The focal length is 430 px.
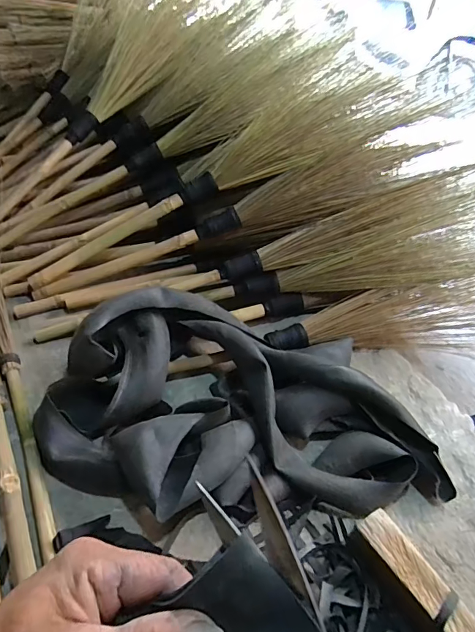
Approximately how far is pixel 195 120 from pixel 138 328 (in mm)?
694

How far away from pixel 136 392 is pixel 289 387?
0.31 m

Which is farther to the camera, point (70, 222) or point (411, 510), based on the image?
point (70, 222)

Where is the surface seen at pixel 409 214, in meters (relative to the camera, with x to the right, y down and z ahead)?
(0.466, -0.276, 1.167)

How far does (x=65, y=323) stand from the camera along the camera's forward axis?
3.530 ft

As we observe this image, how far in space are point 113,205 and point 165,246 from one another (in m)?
0.31

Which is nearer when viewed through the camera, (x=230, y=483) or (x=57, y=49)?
(x=230, y=483)

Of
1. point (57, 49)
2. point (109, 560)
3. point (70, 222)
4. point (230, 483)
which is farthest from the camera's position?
point (57, 49)

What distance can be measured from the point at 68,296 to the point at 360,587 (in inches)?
36.75

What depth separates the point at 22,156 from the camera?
5.015 ft

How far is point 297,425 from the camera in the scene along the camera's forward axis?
87.2cm

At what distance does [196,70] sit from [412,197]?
32.02 inches

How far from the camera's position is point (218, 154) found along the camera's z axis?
3.814ft

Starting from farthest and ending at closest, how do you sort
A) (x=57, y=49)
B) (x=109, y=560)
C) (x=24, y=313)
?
(x=57, y=49) > (x=24, y=313) > (x=109, y=560)

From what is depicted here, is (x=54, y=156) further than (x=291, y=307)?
Yes

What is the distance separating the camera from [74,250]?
1.19m

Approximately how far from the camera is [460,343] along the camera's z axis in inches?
59.57

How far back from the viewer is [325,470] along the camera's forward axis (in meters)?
0.82

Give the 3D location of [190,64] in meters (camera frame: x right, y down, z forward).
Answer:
(-0.152, -0.820, 1.404)

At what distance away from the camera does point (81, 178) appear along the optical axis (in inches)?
58.59

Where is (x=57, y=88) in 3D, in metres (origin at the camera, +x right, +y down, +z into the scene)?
(-0.716, -0.903, 1.714)

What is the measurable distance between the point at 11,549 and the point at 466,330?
4.694 feet

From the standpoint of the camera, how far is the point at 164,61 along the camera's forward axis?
4.713 feet
